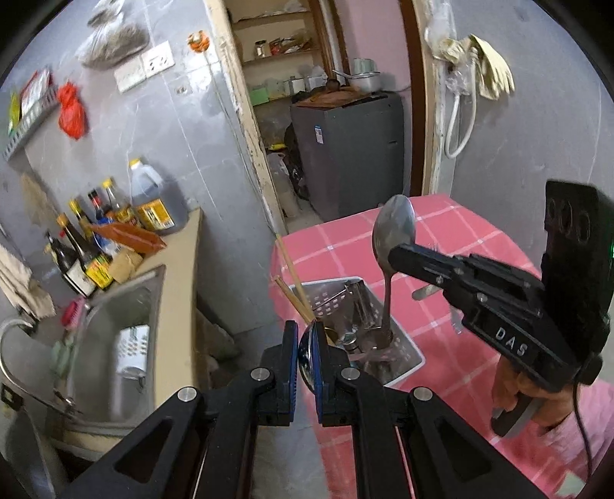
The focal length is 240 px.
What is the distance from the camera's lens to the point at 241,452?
46mm

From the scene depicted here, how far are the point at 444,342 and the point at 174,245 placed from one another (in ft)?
2.149

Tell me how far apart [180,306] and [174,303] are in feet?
0.079

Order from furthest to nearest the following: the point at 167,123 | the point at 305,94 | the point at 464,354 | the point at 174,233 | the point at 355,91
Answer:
the point at 305,94
the point at 355,91
the point at 174,233
the point at 167,123
the point at 464,354

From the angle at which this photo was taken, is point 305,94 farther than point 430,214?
Yes

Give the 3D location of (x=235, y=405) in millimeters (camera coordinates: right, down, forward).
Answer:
(-21, 44, 64)

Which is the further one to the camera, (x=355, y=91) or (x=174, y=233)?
(x=355, y=91)

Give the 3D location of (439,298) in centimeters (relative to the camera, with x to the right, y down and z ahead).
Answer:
(22.7, 5.2, 34.6)

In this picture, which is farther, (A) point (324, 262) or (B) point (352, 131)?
(B) point (352, 131)

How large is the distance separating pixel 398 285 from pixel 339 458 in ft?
0.938

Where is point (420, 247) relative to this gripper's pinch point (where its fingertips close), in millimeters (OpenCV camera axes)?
(81, -49, 18)

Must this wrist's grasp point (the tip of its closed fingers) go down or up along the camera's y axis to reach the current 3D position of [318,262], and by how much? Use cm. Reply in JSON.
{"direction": "up", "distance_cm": 4.4}

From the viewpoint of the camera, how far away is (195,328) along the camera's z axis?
403 millimetres

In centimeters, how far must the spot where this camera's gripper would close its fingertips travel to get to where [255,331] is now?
114.7

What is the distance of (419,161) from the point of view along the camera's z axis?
0.901m

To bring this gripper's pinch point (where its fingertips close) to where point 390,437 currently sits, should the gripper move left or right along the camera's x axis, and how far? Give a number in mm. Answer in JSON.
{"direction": "right", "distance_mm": 24}

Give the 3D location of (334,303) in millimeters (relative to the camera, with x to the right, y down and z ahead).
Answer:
(30, 35, 225)

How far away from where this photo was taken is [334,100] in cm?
95.3

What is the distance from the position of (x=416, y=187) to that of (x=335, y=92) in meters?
0.682

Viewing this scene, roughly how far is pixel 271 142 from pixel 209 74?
1396mm

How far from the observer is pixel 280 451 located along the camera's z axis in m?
0.767

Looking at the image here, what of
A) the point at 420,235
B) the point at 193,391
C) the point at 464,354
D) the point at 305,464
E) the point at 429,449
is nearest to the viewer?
the point at 429,449

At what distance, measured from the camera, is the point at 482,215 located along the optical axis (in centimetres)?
78.4

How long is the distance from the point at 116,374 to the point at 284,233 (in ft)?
2.503

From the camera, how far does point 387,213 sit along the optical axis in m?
0.158

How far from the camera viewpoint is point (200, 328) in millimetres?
826

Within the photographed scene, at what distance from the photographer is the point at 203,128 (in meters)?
0.535
